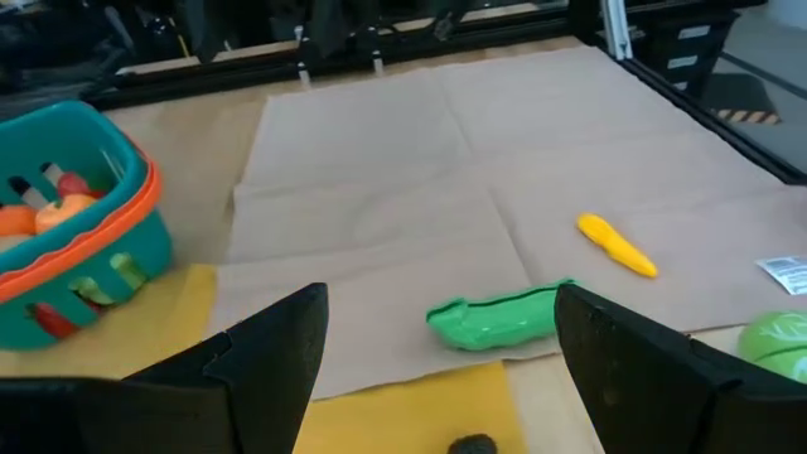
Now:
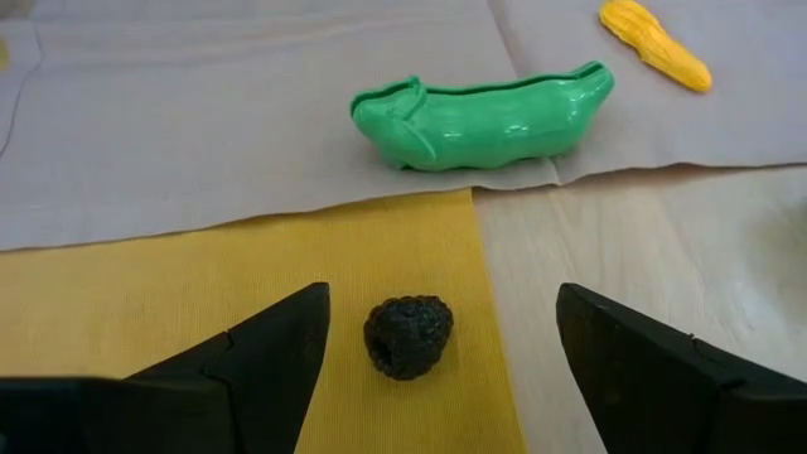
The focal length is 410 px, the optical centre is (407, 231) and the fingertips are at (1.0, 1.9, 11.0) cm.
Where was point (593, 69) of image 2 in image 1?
[568, 282]
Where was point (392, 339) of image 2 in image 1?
out of view
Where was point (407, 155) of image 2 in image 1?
[460, 344]
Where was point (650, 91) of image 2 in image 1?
[617, 279]
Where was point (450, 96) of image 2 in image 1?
[483, 306]
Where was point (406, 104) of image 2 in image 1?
[457, 315]
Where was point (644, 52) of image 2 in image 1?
[610, 251]
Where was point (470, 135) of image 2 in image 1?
[498, 328]
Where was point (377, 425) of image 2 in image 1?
out of view
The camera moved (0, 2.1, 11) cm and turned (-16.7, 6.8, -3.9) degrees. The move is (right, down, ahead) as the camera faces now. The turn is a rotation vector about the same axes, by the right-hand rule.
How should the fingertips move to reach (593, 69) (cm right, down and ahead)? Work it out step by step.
Same point in image 1: (568, 282)
Lens distortion: small
With the camera's turn undone = (568, 282) rotated by (16.7, -6.8, 3.9) degrees = (515, 171)
Disparity in y = 171 - 69 = 102 px
Pixels from centre = 171 - 231 = -60 px
Depth = (focal length · move down - pixels from centre · move ahead) / disparity = (410 · 2.1 - (-60) · 11) / 102 = (861 - (-660)) / 102 = 1521 / 102 = 14.9 cm
Right of the camera = (x - centre x) · depth / focal length = (593 - 407) · 14.9 / 410 = 6.8 cm
Down from the camera = (y - centre y) · depth / focal length = (69 - 231) · 14.9 / 410 = -5.9 cm
Offset = (right, down, depth) - fingertips = (6.8, -5.9, 14.9) - (1.0, 1.9, 11.0) = (5.8, -7.8, 3.9) cm
Would the fingertips close on that exact spot? no
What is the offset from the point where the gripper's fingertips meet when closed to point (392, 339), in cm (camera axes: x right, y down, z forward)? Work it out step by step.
Same point in image 1: out of view, so can't triangulate
Depth by eye ≈ 11.2 cm
Right of the camera = (x - centre x) · depth / focal length = (392 - 407) · 11.2 / 410 = -0.4 cm
Down from the camera = (y - centre y) · depth / focal length = (339 - 231) · 11.2 / 410 = 3.0 cm
Offset = (right, down, depth) - fingertips = (-0.4, 3.0, 11.2) - (1.0, 1.9, 11.0) = (-1.4, 1.1, 0.2) cm
Would the fingertips close on that exact spot? maybe
